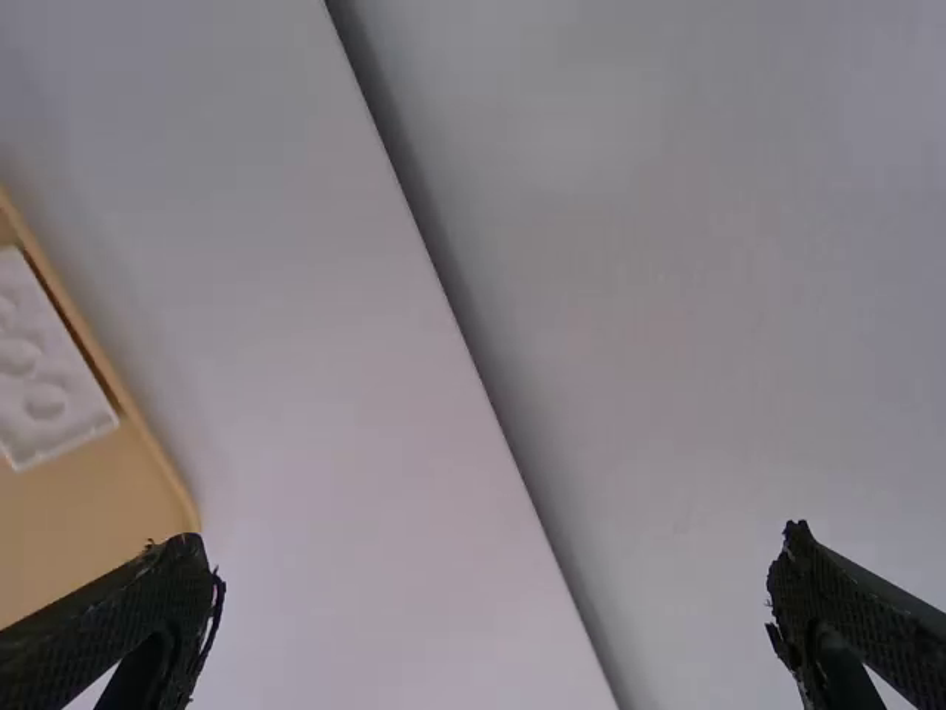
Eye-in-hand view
Input: How much lateral travel brings the tool tip in line with the white block near [53, 406] in cm? Round it. Write numbers in words.
Output: Fourteen centimetres to the left
Input: Would the white block near [53, 406] remain out ahead of the end effector after it moves 13 centimetres forward?
Output: No
